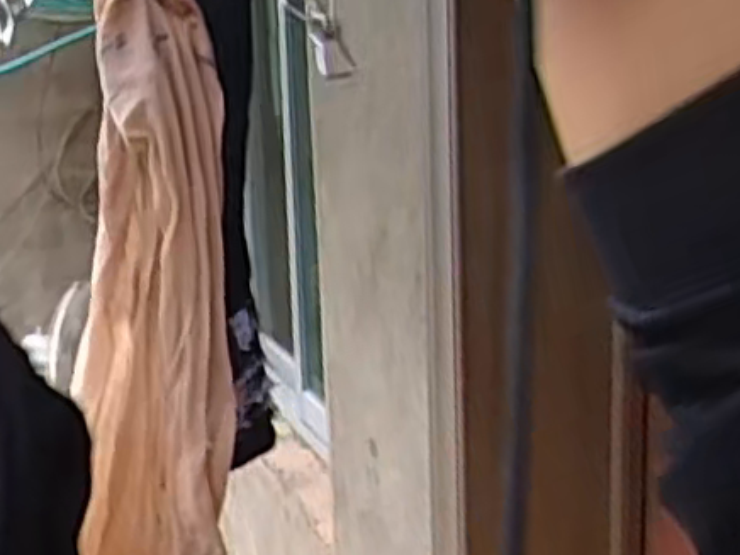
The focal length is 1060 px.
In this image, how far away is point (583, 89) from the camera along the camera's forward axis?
9.83 inches

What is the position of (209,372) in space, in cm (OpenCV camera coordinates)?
(-6.7, 4.0, 44.3)

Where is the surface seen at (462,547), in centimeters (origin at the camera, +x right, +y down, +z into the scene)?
(9.3, 27.3, 107.4)

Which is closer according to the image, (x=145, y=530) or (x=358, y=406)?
(x=145, y=530)

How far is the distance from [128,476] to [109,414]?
0.089 ft

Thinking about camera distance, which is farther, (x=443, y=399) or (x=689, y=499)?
(x=443, y=399)

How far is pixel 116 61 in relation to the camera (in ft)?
1.380

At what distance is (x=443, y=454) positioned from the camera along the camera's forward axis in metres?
1.076

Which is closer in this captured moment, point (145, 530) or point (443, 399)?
point (145, 530)

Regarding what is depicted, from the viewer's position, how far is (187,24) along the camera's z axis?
1.436 feet

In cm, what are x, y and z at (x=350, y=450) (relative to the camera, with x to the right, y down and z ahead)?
(-2.7, 23.5, 144.0)

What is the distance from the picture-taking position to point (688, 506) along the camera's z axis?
24.7cm

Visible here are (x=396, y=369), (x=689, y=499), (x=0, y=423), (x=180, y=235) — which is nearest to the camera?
(x=689, y=499)

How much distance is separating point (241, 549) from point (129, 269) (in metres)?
1.997

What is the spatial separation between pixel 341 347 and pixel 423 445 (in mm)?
325

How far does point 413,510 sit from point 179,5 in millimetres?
859

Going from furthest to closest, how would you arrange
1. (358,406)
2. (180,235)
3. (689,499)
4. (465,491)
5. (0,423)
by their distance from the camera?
(358,406) → (465,491) → (180,235) → (0,423) → (689,499)

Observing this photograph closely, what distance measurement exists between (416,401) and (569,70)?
36.26 inches

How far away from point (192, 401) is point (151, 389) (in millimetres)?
20

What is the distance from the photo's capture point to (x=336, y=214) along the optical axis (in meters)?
1.373

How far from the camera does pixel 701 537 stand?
0.803 ft

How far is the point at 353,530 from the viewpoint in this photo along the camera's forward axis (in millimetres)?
1458

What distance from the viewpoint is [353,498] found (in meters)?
1.434
